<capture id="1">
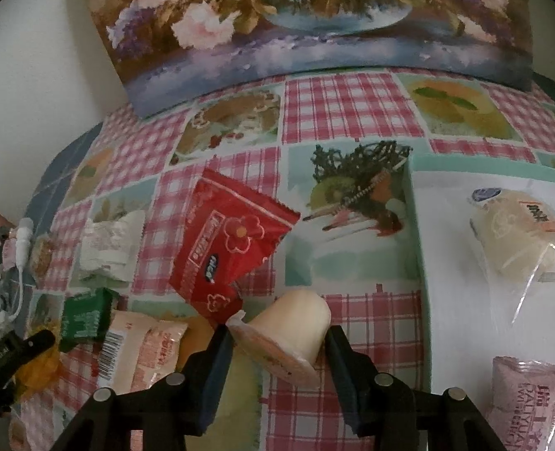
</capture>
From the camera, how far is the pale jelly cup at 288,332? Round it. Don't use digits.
ten centimetres
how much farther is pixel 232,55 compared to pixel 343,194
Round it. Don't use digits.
ten centimetres
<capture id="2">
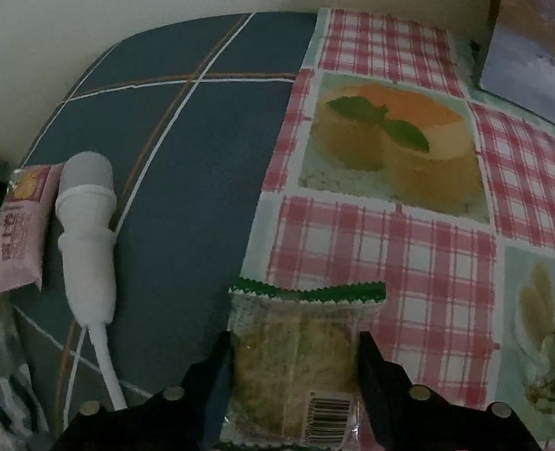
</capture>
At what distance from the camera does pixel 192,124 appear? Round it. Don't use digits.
nineteen centimetres
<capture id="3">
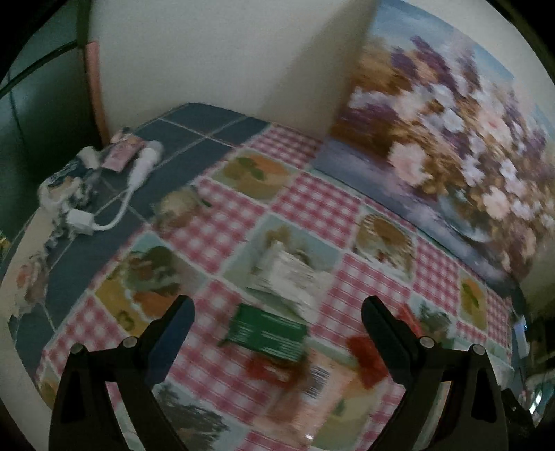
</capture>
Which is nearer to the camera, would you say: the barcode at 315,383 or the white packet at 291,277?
the barcode
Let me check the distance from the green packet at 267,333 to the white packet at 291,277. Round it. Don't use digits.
seven centimetres
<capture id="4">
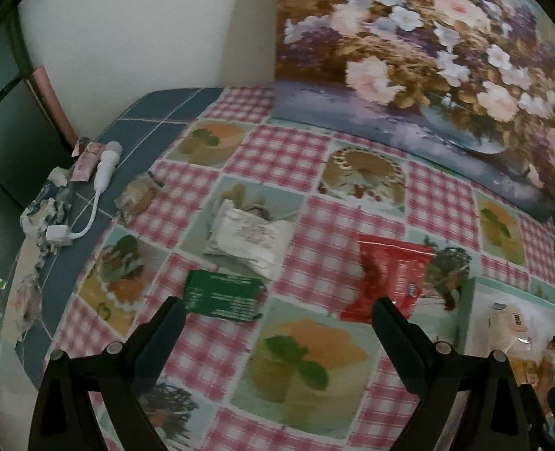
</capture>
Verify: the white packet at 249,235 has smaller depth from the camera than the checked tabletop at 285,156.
yes
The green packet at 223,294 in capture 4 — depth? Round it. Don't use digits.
twenty centimetres
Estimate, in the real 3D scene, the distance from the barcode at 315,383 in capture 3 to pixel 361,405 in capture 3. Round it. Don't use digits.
eight centimetres
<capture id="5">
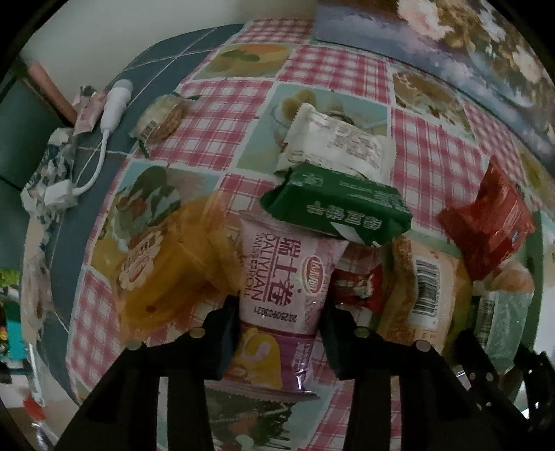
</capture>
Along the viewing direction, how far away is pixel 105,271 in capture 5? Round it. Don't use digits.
fifteen centimetres
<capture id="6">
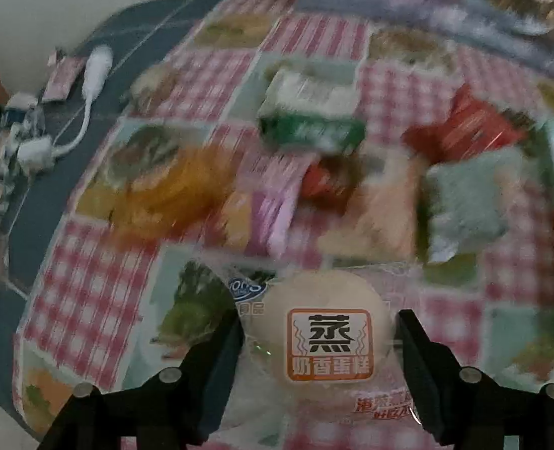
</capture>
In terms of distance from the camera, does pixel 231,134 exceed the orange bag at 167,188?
yes
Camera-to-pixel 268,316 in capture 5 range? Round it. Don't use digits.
nine centimetres
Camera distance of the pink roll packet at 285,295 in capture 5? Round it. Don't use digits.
nine centimetres
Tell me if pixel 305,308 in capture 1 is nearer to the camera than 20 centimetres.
yes
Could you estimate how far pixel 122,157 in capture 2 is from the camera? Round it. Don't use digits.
nineteen centimetres
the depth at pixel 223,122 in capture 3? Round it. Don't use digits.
forty-five centimetres
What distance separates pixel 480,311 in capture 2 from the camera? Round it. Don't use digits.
eleven centimetres
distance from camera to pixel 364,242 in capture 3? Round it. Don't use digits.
thirty centimetres
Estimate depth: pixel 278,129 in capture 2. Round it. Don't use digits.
eighteen centimetres
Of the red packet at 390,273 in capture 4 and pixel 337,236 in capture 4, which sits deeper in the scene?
pixel 337,236 in capture 4
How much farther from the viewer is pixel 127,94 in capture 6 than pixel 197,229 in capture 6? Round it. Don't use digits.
seven centimetres
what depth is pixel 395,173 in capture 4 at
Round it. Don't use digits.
twenty-nine centimetres
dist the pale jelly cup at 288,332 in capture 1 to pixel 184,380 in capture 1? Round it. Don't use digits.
five centimetres
